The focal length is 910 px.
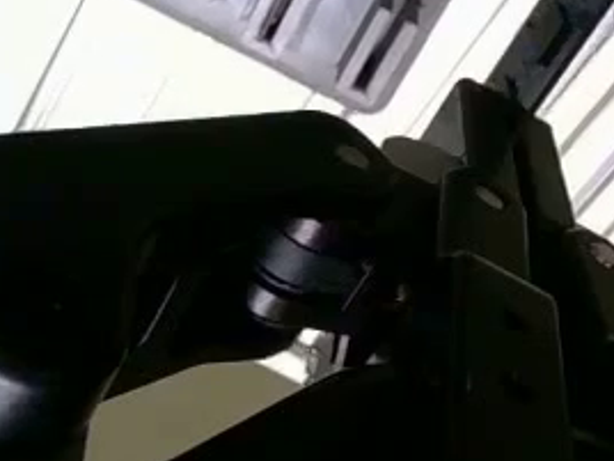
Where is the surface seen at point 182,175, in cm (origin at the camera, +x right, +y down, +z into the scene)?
(-1.2, -0.6, 9.6)

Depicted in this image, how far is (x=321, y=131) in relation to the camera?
113 mm

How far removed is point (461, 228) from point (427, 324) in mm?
18

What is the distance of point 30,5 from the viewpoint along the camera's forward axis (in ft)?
1.110

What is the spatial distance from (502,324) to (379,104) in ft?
0.842

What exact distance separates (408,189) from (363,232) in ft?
0.040

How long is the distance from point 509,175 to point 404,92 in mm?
214

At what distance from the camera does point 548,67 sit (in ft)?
0.483

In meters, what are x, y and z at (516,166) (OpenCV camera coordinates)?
(0.032, -0.010, 0.137)

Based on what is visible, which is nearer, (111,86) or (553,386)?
(553,386)

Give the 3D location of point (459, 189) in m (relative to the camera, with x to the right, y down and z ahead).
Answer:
(0.020, -0.005, 0.116)

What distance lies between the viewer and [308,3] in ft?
1.040

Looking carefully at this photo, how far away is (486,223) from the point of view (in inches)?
4.37

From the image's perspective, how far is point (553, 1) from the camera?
0.492 feet

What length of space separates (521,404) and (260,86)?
10.85 inches

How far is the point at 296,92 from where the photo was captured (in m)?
0.343

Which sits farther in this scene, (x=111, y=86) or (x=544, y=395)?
(x=111, y=86)

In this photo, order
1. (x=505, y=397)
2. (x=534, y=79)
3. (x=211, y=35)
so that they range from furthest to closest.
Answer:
(x=211, y=35) → (x=534, y=79) → (x=505, y=397)

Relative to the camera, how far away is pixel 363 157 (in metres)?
0.112

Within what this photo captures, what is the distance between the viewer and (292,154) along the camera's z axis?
0.349 ft

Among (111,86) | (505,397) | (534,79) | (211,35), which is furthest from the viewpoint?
(111,86)

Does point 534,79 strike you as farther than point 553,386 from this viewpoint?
Yes
